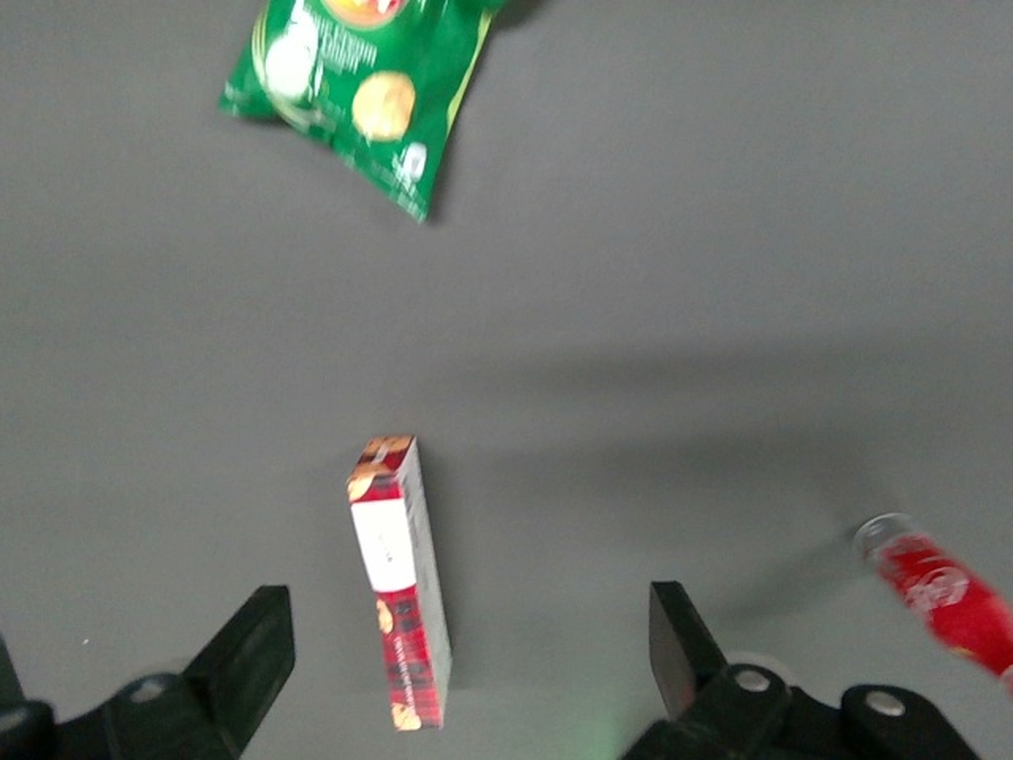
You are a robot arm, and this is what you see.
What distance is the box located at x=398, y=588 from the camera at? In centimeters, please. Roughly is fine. Roughly 48 cm from the viewpoint.
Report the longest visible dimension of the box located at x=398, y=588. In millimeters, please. It's about 256 mm long.
